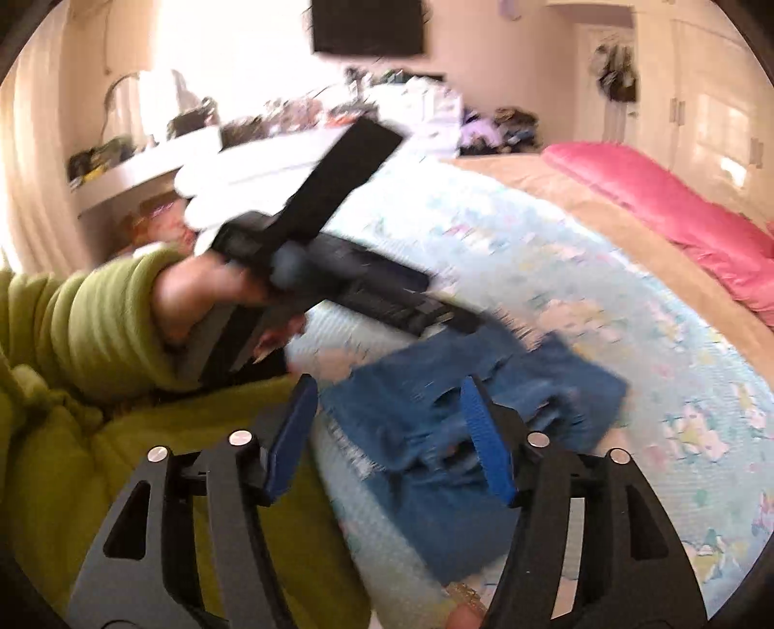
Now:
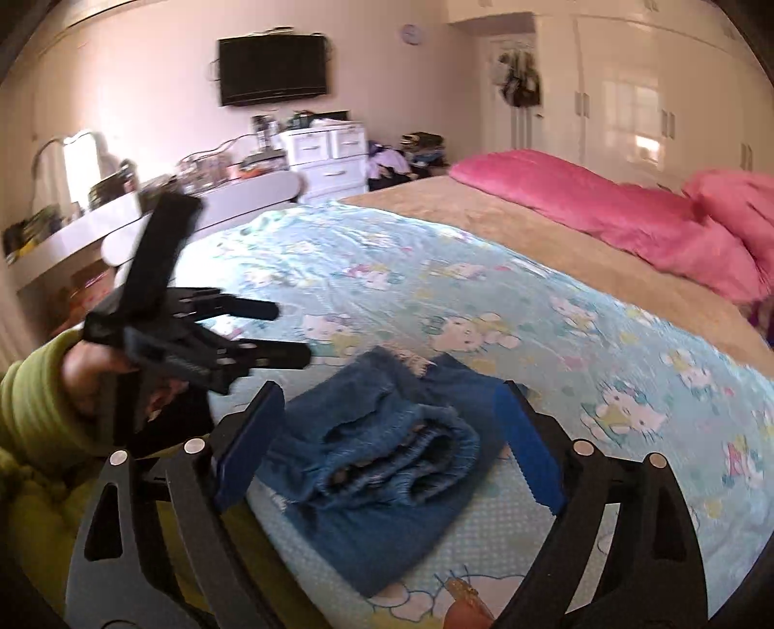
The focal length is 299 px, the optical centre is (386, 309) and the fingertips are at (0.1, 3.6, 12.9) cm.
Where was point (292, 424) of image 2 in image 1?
[395, 381]
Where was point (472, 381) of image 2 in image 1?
[580, 366]
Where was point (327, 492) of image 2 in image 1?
[439, 465]
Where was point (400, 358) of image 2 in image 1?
[511, 328]
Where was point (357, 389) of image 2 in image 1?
[467, 353]
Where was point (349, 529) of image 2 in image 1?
[440, 508]
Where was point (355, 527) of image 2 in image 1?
[449, 507]
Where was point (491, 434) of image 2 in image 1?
[599, 423]
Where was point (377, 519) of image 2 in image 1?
[475, 502]
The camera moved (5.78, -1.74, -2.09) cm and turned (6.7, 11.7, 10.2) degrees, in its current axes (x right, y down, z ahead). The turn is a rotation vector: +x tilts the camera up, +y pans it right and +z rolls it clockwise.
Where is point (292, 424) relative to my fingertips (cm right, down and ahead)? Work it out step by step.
Match in image 1: (395, 381)
Lens distortion: too large to triangulate
Depth ≈ 25.1 cm
Right of the camera ≈ -8.6 cm
Down from the camera ≈ 10.5 cm
Offset = (right, down, depth) − fingertips = (-8.6, 10.5, 25.1) − (0.1, 3.6, 12.9) = (-8.7, 6.9, 12.2) cm
If I closed now, would that point be between the fingertips? no
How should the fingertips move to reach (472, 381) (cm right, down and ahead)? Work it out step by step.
Match in image 1: (580, 366)
Lens distortion: too large to triangulate
Depth ≈ 28.9 cm
Right of the camera ≈ 8.7 cm
Down from the camera ≈ 7.3 cm
Offset = (right, down, depth) − fingertips = (8.7, 7.3, 28.9) − (0.1, 3.6, 12.9) = (8.6, 3.7, 16.0) cm
If I closed now, would that point be between the fingertips? no
